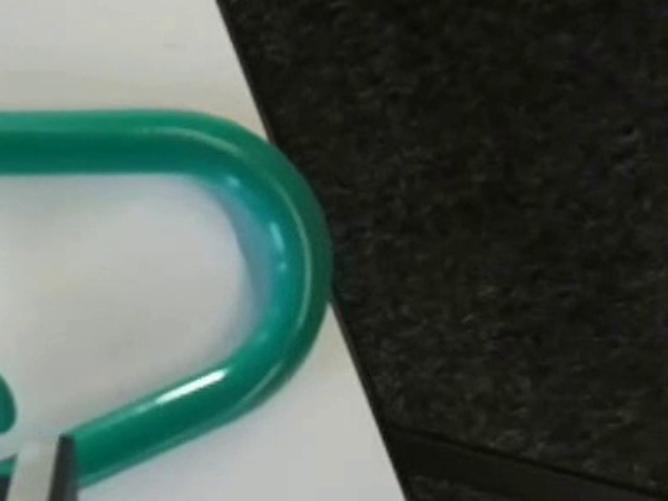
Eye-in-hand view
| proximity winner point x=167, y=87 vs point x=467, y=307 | Point x=167, y=87. |
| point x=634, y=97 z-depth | 38.0 inches. |
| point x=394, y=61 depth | 36.8 inches. |
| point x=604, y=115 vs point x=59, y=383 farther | Point x=604, y=115. |
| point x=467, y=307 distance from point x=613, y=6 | 9.9 inches. |
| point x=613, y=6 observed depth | 37.7 inches. |
